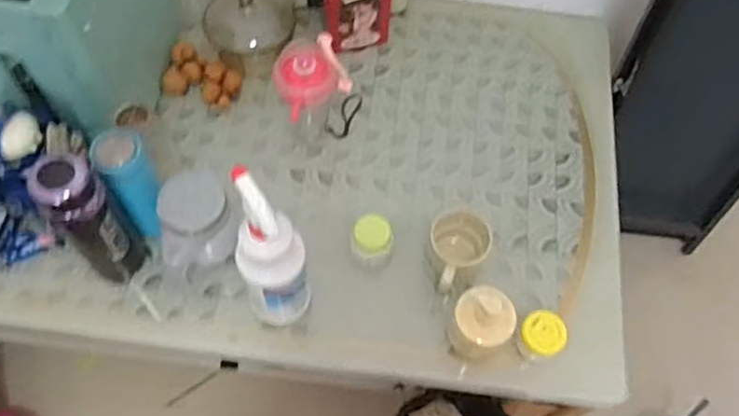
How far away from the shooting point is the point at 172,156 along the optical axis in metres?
1.028

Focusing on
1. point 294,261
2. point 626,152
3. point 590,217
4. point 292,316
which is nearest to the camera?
point 294,261

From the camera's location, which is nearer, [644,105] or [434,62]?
[434,62]

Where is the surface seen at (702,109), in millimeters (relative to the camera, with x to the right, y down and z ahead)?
(626, -185, 1272)

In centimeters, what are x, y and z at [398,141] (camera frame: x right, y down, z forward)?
(4.6, -10.7, 107.3)

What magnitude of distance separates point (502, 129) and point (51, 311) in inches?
29.26

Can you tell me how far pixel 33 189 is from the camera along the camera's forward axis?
754mm

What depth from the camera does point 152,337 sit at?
0.938 meters

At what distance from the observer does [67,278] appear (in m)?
0.941

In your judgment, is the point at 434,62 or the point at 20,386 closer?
the point at 434,62

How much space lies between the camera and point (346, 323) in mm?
1008

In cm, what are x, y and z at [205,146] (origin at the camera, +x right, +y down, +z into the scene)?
(-25.8, -9.6, 104.8)

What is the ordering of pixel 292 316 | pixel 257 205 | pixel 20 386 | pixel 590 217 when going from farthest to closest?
pixel 20 386 > pixel 590 217 > pixel 292 316 > pixel 257 205

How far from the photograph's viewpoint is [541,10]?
47.85 inches

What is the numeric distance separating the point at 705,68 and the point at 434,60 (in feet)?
1.647

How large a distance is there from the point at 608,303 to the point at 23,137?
0.819 m

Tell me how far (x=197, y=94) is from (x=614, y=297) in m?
0.711

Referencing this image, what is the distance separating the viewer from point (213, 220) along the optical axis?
0.871 m

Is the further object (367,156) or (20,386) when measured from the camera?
(20,386)

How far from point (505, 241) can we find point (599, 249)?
14.0 centimetres

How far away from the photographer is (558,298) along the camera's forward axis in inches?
37.98

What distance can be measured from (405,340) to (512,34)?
1.891 feet

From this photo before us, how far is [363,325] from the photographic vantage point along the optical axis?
1.007 metres
